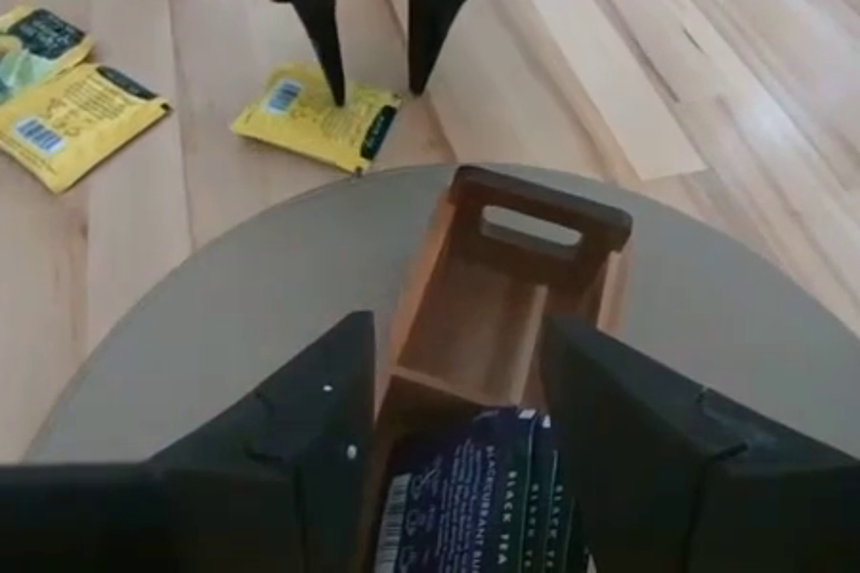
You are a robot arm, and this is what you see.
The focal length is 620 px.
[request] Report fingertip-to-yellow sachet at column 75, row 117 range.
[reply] approximately 0.289 metres
